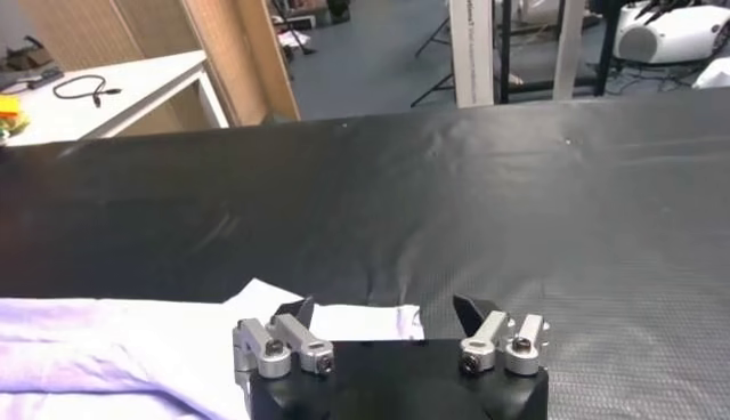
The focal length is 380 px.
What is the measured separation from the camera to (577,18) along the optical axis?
3.796ft

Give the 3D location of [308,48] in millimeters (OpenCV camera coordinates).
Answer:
(-630, -1792, 4004)

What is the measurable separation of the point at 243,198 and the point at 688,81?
8.275ft

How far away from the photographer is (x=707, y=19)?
199.3cm

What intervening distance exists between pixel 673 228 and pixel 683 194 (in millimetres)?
47

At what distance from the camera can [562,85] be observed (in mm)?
1282

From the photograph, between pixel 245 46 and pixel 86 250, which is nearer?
pixel 86 250

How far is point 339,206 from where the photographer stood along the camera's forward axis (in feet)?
1.305

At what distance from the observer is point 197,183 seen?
1.630 ft

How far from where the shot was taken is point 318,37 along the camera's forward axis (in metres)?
4.315

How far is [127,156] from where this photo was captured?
617mm

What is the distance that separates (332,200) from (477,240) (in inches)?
6.37

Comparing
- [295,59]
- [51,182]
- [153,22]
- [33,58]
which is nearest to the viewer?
[51,182]

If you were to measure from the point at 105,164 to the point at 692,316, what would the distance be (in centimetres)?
75.3

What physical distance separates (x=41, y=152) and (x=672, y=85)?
2678mm

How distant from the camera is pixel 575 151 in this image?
0.387 metres

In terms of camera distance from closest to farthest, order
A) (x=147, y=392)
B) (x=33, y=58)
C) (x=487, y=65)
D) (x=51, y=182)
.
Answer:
(x=147, y=392), (x=51, y=182), (x=487, y=65), (x=33, y=58)

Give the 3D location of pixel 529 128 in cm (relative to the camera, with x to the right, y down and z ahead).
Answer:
(19.0, -10.2, 43.6)

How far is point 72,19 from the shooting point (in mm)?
2004

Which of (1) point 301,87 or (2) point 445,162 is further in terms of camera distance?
(1) point 301,87

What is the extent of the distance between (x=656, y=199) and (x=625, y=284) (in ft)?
0.342

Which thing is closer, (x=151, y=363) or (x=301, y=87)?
(x=151, y=363)

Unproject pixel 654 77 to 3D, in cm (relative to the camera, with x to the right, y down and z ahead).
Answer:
(162.7, -78.8, 210.6)
